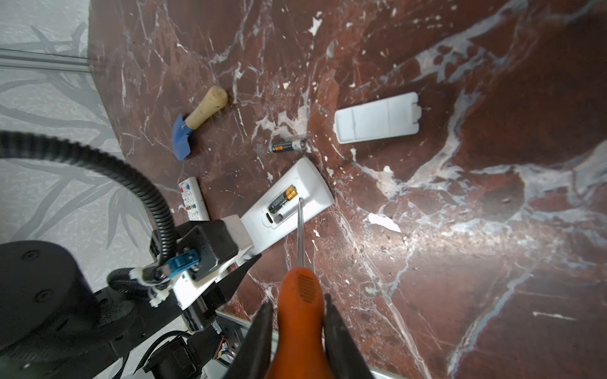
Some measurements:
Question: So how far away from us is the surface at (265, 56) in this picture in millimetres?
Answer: I'd estimate 209 mm.

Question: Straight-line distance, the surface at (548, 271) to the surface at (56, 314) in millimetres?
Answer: About 274 mm.

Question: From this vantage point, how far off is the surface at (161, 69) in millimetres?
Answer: Looks like 350 mm.

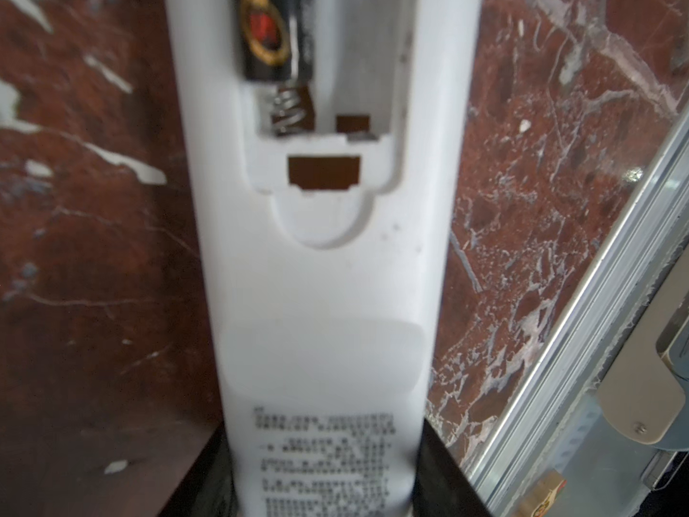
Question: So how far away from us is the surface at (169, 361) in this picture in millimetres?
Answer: I'd estimate 80 mm.

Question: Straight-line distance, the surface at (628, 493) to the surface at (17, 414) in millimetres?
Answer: About 637 mm.

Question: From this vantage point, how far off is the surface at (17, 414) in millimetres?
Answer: Looks like 68 mm.

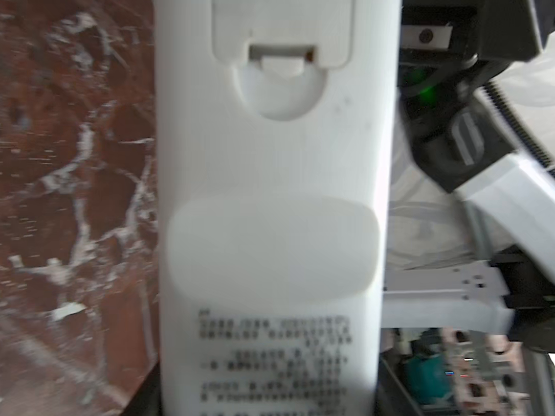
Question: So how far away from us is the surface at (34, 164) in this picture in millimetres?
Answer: I'd estimate 297 mm.

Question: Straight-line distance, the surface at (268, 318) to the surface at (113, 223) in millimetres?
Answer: About 337 mm.

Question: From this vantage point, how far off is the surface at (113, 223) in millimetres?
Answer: Looks like 361 mm.

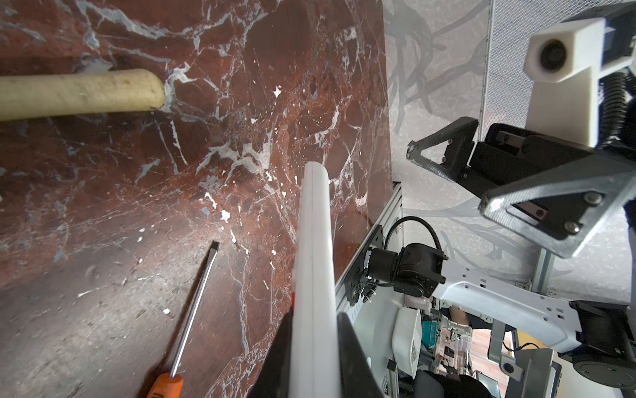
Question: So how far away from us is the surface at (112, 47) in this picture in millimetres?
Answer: I'd estimate 140 mm.

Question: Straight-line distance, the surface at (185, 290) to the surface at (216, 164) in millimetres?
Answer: About 104 mm.

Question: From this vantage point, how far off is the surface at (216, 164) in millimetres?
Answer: Looks like 202 mm.

